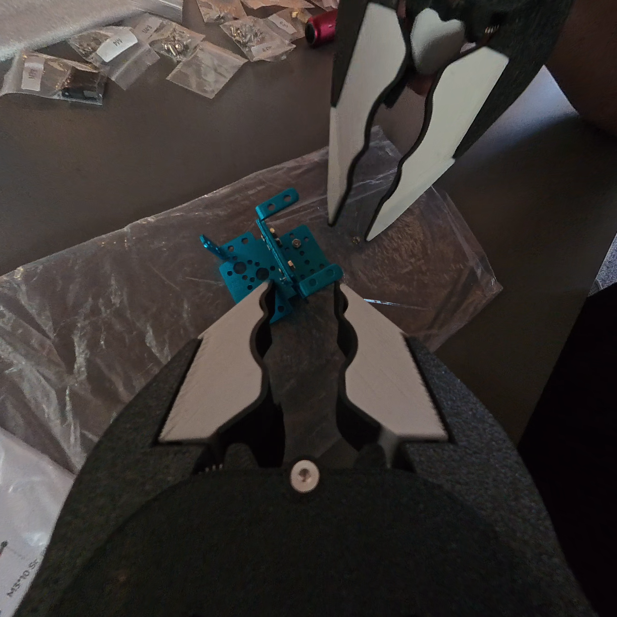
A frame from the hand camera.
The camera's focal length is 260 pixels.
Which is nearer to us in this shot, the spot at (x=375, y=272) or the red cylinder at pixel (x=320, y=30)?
spot at (x=375, y=272)
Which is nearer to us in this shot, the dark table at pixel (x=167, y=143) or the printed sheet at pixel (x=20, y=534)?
printed sheet
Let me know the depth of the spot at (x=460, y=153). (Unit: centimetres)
13.4
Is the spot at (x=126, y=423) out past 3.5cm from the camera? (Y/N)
Y
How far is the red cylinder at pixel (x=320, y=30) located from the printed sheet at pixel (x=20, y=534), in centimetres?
38.9
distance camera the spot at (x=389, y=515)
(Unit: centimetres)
4.6
